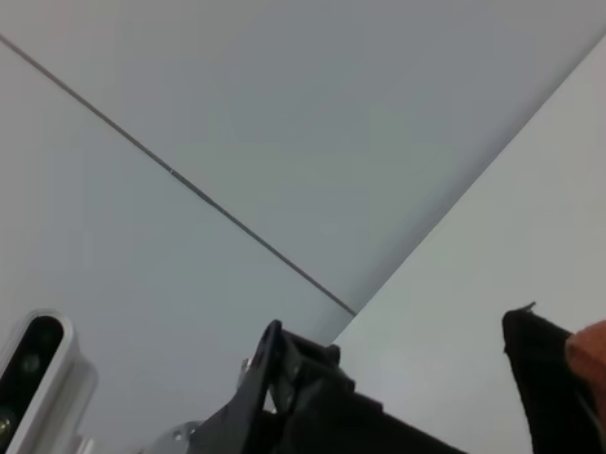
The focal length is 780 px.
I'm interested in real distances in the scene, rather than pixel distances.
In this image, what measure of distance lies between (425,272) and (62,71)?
348 millimetres

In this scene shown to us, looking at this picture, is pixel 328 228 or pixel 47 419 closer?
pixel 47 419

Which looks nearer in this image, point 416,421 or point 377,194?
point 416,421

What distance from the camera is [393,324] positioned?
26.45 inches

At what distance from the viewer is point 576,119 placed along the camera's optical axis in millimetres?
655

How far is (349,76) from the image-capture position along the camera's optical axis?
0.69 metres

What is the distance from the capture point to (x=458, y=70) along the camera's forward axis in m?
0.71

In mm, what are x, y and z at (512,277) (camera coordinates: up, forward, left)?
(-38, 587, -156)

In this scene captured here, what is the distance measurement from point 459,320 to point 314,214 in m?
0.18

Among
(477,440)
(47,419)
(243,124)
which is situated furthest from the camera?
(243,124)

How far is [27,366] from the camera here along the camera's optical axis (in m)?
0.32

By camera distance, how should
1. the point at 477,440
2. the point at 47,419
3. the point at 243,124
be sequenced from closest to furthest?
the point at 47,419
the point at 477,440
the point at 243,124

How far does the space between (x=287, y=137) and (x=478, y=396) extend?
285mm

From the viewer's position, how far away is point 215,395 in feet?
2.45

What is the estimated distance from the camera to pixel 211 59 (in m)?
0.66

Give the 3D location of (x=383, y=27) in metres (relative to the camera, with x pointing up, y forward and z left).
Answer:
(0.176, 0.686, -0.070)

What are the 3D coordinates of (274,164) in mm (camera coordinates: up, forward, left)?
(56, 699, 26)

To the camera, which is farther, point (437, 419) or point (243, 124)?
point (243, 124)

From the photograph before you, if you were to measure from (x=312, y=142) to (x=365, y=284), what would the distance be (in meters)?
0.15

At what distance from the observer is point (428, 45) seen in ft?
2.30

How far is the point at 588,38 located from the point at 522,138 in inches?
4.74

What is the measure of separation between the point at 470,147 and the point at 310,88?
167mm

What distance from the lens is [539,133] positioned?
0.69 metres
